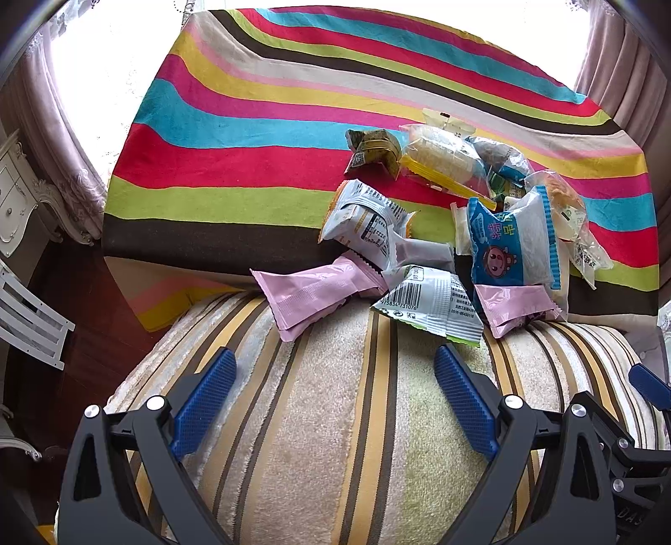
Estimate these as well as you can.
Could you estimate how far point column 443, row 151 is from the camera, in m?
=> Roughly 0.180 m.
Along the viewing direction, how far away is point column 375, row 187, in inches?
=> Roughly 8.5 in.
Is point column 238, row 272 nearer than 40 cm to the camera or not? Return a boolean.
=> True
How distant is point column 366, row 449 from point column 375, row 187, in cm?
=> Roughly 19.9 cm.
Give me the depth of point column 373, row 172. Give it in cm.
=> Roughly 22.4 cm.
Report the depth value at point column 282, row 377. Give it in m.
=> Roughly 0.104 m.
